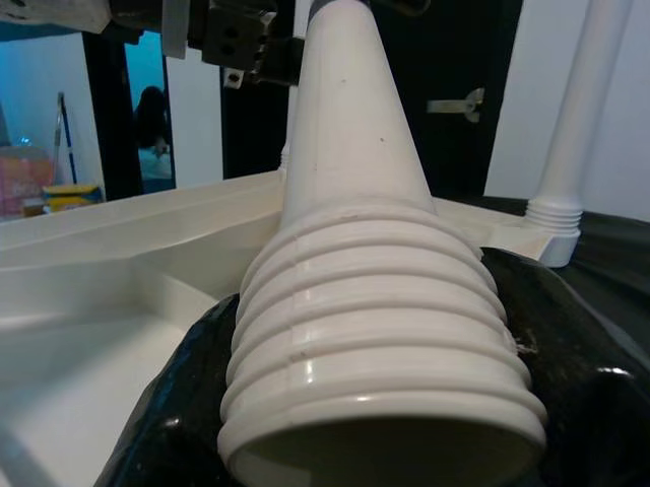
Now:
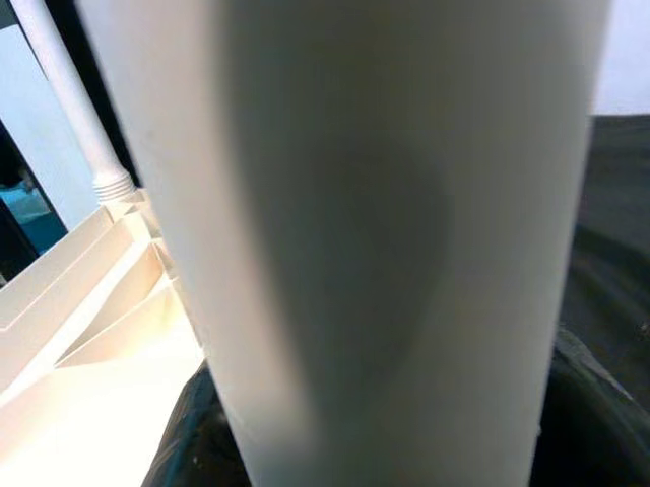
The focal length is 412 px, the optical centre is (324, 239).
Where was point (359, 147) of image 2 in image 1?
out of view
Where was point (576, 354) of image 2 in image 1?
on the gripper
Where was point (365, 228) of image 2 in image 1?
out of view
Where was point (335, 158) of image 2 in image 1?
out of view
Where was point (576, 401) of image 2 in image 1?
on the gripper
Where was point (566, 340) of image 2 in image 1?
on the gripper
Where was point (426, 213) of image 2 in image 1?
out of view
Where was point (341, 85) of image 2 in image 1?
out of view
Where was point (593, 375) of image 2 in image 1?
on the gripper
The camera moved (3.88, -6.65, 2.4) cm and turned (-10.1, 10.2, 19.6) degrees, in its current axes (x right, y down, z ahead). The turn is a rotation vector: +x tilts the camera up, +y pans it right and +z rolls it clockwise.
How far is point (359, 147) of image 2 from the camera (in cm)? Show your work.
Same point in image 1: out of view, so can't triangulate
Depth by eye ≈ 4.3 cm
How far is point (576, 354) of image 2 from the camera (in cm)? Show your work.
Same point in image 1: it moves with the camera, so can't triangulate
Depth by eye ≈ 6.4 cm
